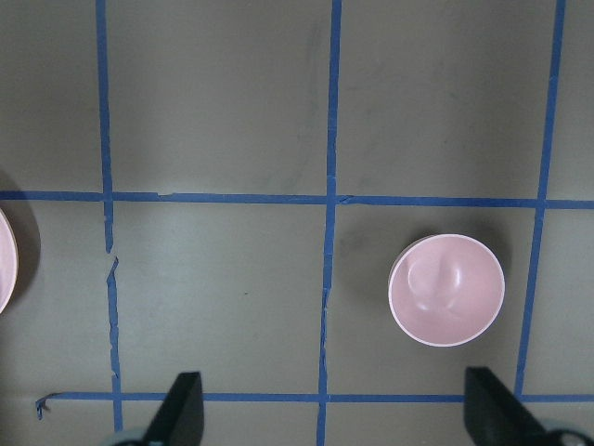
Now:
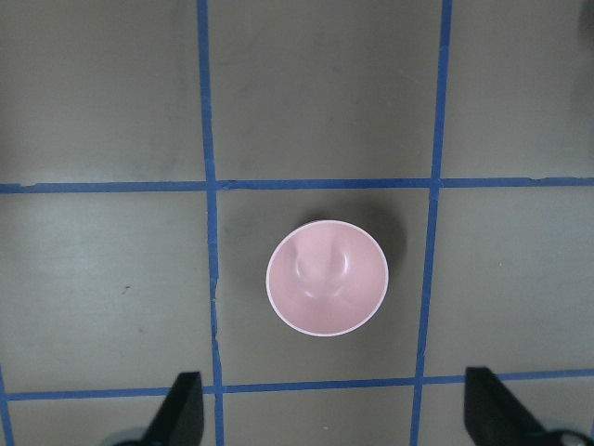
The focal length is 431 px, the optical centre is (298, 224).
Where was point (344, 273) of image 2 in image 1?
[456, 287]
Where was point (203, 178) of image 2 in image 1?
[324, 193]
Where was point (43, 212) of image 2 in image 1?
[175, 220]
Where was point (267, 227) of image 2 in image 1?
[380, 240]
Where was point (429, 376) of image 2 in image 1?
[527, 394]
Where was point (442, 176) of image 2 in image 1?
[547, 197]
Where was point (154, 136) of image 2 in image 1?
[283, 152]
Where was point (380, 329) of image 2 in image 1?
[482, 344]
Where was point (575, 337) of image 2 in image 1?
out of view
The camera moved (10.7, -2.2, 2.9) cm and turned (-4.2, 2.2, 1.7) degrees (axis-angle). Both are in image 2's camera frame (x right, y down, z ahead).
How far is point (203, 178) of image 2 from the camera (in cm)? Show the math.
In image 1: (324, 193)
Lens distortion: small
Corrected for the turn = (324, 193) rotated by (4.2, -2.2, -1.7) degrees = (306, 161)
Disparity in x = 306 - 203 = 103 px
Pixels from centre = 306 - 298 = 8 px
Depth = (focal length · move right - pixels from centre · move ahead) / disparity = (431 · 10.7 - 8 · 2.9) / 103 = (4611.7 - 23.2) / 103 = 4588.5 / 103 = 44.5 cm
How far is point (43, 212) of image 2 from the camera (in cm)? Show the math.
In image 1: (175, 220)
Lens distortion: small
Corrected for the turn = (175, 220) rotated by (4.2, -2.2, -1.7) degrees = (156, 192)
Disparity in x = 156 - 43 = 113 px
Pixels from centre = 156 - 298 = -142 px
Depth = (focal length · move right - pixels from centre · move ahead) / disparity = (431 · 10.7 - (-142) · 2.9) / 113 = (4611.7 - (-411.8)) / 113 = 5023.5 / 113 = 44.5 cm
